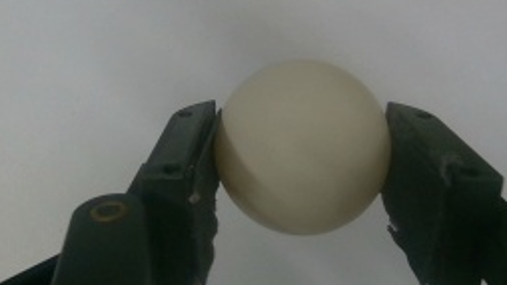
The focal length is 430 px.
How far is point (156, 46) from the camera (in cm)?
20.8
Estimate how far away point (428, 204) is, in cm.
7.9
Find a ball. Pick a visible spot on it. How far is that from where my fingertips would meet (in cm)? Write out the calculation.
Where the fingertips would meet: at (290, 148), depth ~ 11.2 cm
Ball: at (302, 134), depth ~ 8.8 cm
Forward = object depth - fingertip depth = 8.8 - 11.2 = -2.4 cm
Right of the fingertips ~ 0.0 cm
Down from the fingertips ~ -0.5 cm
Distance = sqrt(forward**2 + right**2 + down**2) = sqrt((-2.4)**2 + 0.0**2 + (-0.5)**2) = 2.5 cm
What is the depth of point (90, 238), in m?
0.065
